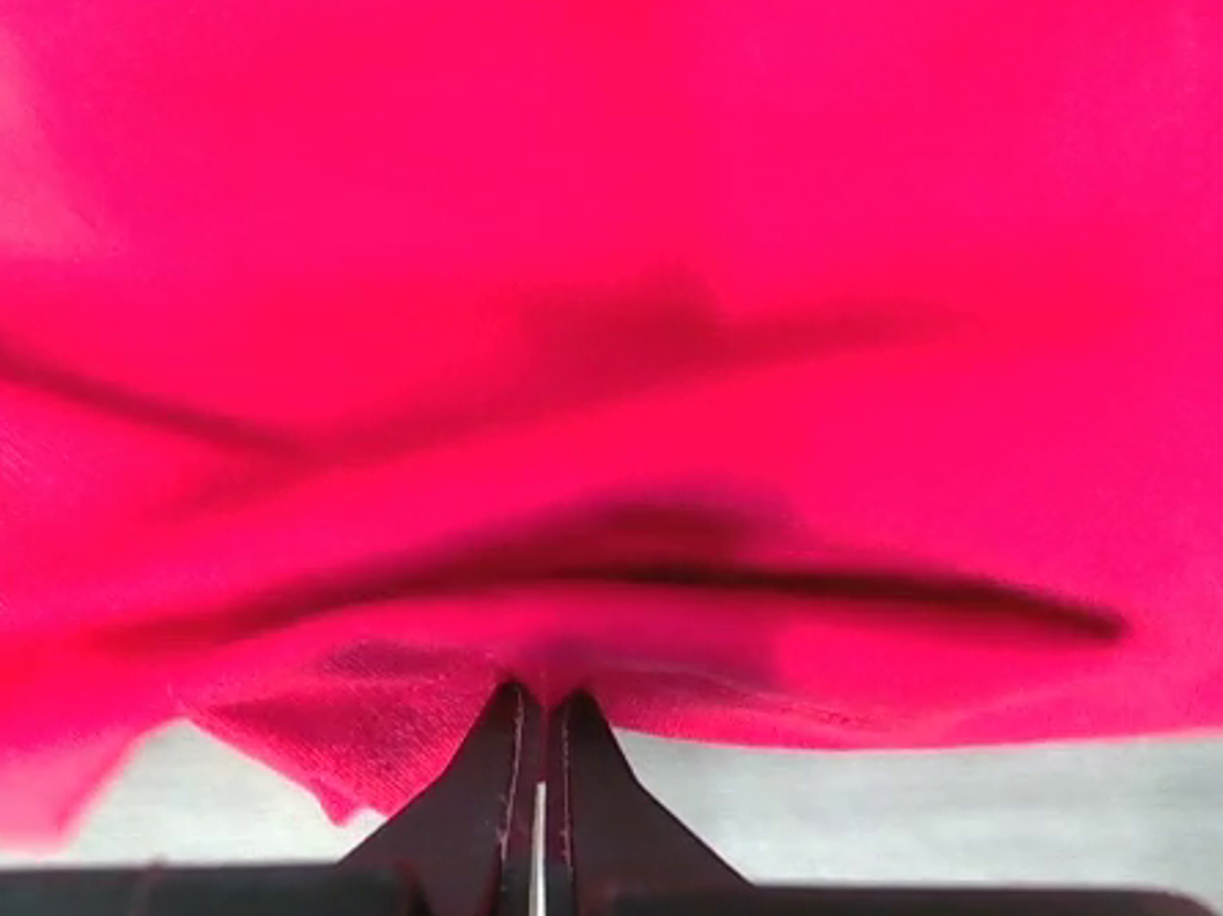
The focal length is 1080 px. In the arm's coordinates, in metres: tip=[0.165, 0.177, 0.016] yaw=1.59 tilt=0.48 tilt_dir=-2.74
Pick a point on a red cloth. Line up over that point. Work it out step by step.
Red cloth: pixel (278, 341)
Where the gripper would land: (546, 723)
Offset right in the picture ≈ -0.033 m
Offset up in the picture ≈ 0.051 m
Picture right, in the arm's axes = (cos(yaw), sin(yaw)) = (cos(1.59), sin(1.59)) = (-0.019, 1.000)
Picture up, in the arm's axes = (-sin(yaw), cos(yaw)) = (-1.000, -0.019)
Move = offset right * picture right + offset up * picture up = -0.033 * (-0.019, 1.000) + 0.051 * (-1.000, -0.019) = (-0.050, -0.034) m
New position = tip + move = (0.165, 0.177) + (-0.050, -0.034) = (0.115, 0.143) m
Distance to move = sqrt((-0.050)^2 + (-0.034)^2) = 0.060 m
Already lined up (within 0.02 m)? 0.060 >= 0.02, so no
